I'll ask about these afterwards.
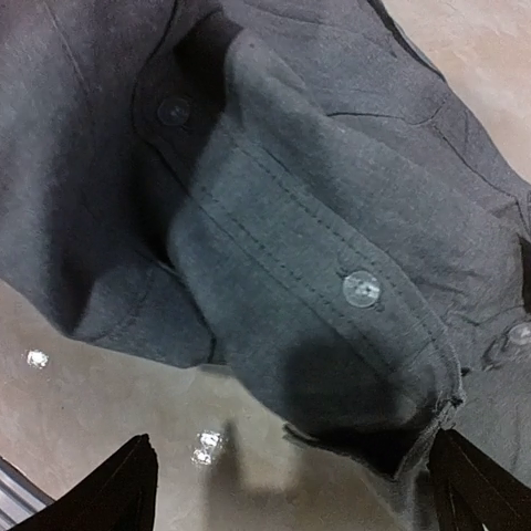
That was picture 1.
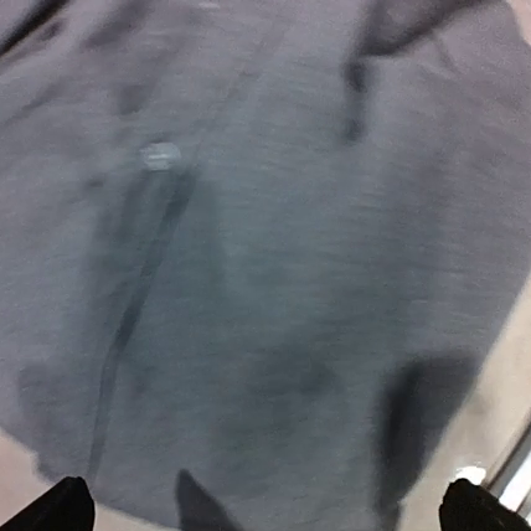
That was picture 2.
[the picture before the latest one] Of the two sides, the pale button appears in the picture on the right.
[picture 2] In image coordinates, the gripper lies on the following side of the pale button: right.
